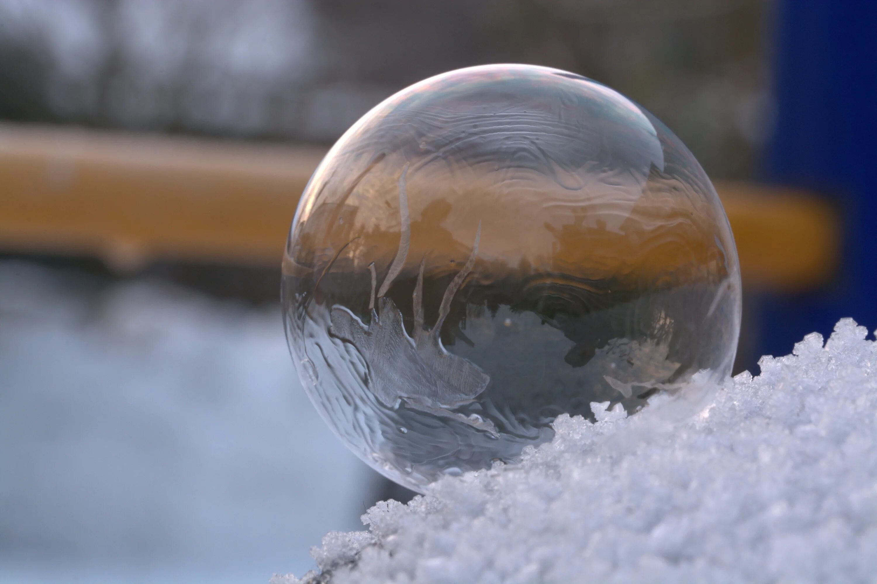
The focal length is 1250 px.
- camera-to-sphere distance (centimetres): 12.0
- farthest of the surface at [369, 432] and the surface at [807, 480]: surface at [369, 432]
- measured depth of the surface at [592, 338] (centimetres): 12.0
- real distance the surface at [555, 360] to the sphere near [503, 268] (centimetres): 1.0
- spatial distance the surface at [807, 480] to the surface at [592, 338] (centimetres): 2.7
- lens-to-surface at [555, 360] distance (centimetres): 12.0
